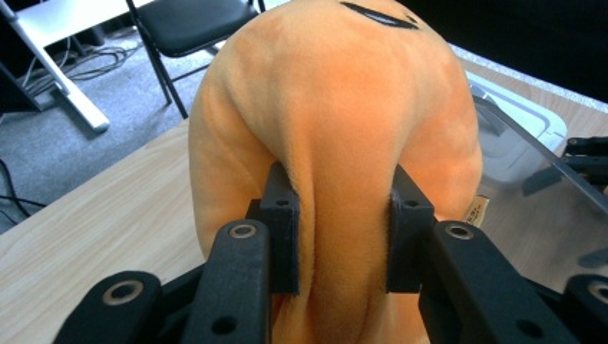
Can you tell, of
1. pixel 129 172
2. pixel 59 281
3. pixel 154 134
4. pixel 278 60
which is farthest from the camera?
pixel 154 134

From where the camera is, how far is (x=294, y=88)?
82 millimetres

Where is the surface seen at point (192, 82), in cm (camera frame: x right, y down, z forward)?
(-54.7, -44.3, 152.8)

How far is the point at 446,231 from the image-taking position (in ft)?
0.238

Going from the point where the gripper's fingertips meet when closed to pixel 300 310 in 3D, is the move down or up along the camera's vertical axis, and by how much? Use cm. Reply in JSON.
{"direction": "down", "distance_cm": 3.1}

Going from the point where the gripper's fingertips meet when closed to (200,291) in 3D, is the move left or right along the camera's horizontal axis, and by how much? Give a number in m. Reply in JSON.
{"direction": "left", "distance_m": 0.028}

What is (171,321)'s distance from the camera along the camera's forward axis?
64 mm

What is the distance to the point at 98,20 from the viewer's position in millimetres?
1503

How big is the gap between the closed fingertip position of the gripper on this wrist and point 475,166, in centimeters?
5.8

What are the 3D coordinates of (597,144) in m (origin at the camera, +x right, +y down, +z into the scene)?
(0.284, -0.027, 0.299)

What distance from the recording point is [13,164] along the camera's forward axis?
1.303 m

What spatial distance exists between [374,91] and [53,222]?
1.478 ft

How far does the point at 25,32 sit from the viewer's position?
1.271 m

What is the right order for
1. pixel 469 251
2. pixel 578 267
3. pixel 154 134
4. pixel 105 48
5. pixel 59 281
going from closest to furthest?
pixel 469 251
pixel 578 267
pixel 59 281
pixel 154 134
pixel 105 48

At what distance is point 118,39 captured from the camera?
1.860 m

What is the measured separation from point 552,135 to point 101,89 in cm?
184.0

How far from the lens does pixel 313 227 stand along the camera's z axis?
84 mm

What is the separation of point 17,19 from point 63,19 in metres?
0.174

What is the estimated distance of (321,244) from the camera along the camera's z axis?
0.280 ft

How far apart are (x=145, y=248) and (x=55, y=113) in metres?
1.568

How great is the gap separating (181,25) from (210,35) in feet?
0.352

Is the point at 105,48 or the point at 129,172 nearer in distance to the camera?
the point at 129,172

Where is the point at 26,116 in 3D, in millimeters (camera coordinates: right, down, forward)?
(-1331, -267, 1481)

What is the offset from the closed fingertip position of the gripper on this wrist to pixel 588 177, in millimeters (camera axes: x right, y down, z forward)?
(268, -3, 188)

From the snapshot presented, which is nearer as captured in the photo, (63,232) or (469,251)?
(469,251)

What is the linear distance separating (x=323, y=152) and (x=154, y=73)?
71.54 inches

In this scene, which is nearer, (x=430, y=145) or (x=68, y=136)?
(x=430, y=145)
